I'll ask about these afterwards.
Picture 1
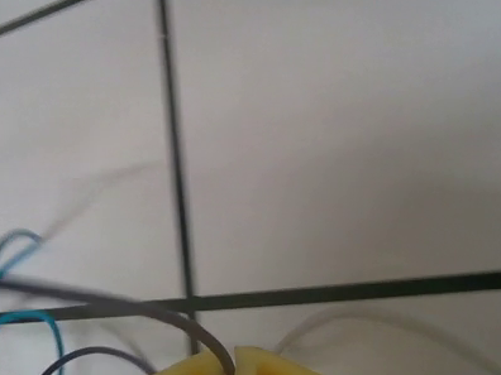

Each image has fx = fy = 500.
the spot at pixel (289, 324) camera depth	0.12m.
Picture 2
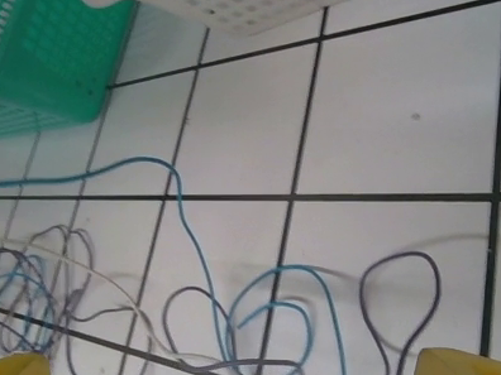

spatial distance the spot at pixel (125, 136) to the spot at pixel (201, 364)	0.19m.
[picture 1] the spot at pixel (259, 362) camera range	0.08m.
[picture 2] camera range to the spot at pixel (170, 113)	0.36m.
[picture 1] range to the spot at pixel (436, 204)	0.11m.
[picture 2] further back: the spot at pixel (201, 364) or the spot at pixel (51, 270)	The spot at pixel (51, 270).
